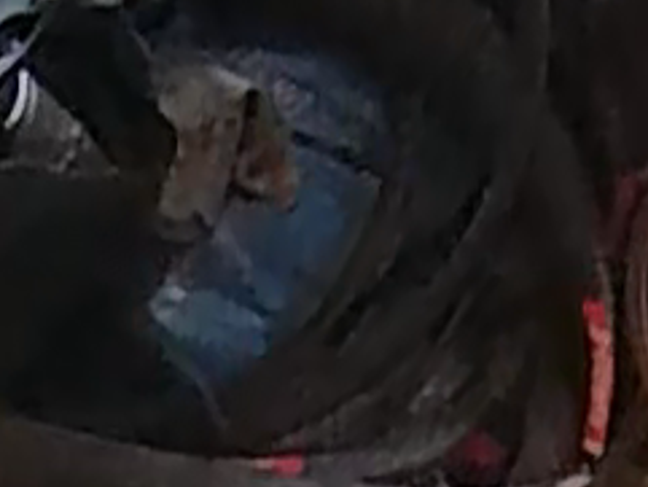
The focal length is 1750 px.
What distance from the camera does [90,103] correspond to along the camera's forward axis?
122.8cm

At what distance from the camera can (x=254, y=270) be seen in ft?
4.49

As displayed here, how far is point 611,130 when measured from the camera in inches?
61.35

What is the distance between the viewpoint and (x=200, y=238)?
4.433 feet

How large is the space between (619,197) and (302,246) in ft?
1.20

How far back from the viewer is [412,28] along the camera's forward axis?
142.0 cm

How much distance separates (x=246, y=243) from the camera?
4.479 ft

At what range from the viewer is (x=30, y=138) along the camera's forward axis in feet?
3.86

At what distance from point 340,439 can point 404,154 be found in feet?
0.77

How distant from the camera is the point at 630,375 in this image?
5.704 ft

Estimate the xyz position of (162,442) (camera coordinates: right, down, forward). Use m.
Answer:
(-0.116, 0.143, 1.255)

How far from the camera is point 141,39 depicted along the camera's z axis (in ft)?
4.33

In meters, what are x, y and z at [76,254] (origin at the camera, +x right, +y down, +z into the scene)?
(-0.173, 0.007, 1.217)

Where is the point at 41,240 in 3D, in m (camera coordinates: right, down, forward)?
(-0.197, -0.002, 1.217)

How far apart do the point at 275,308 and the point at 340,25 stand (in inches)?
8.96

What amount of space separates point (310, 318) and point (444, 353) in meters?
0.12

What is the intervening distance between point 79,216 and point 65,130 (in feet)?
0.21

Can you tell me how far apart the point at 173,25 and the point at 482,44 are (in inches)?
10.03
